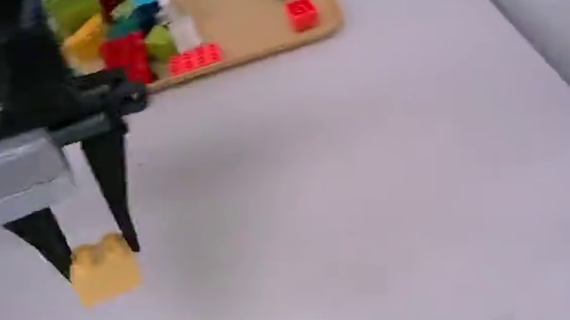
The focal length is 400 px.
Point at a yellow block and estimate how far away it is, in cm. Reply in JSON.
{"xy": [106, 270], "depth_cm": 20.9}
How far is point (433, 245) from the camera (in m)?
0.33
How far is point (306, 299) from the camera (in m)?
0.33
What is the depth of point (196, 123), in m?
0.45
